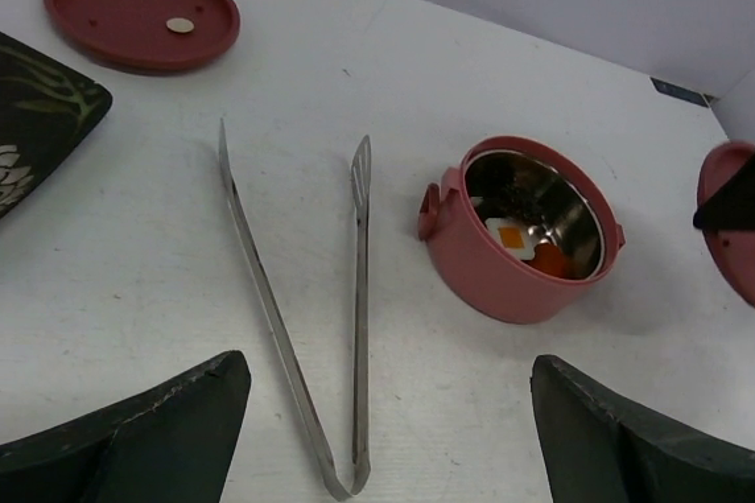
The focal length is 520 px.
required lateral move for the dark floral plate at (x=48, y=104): left
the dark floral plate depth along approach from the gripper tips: 24.0 centimeters
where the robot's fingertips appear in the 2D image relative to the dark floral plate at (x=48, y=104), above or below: below
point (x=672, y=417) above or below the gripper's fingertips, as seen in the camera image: below
